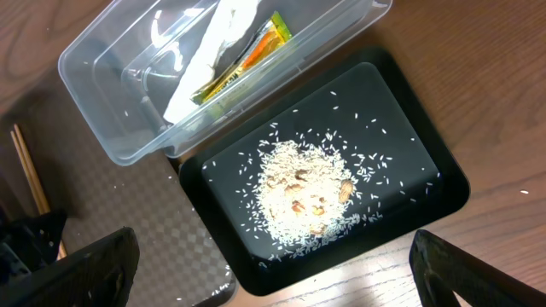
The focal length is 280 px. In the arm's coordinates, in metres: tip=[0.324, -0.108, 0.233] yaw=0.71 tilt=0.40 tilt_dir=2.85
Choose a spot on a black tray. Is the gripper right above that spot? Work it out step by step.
Black tray: pixel (363, 86)
Going straight down, the gripper lands at: (316, 162)
Gap right in the picture ≈ 0.049 m
Gap up in the picture ≈ 0.087 m
Picture right, in the arm's axes = (cos(yaw), sin(yaw)) = (cos(0.71), sin(0.71)) = (0.758, 0.652)
Picture up, in the arm's axes = (-sin(yaw), cos(yaw)) = (-0.652, 0.758)
Move = gap right × picture right + gap up × picture up = 0.049 × (0.758, 0.652) + 0.087 × (-0.652, 0.758) = (-0.020, 0.098) m
New position = tip + move = (0.324, -0.108) + (-0.020, 0.098) = (0.304, -0.010) m
Length of the move = √((-0.020)² + 0.098²) = 0.100 m
Lined up (within 0.02 m)? 0.100 ≥ 0.02, so no
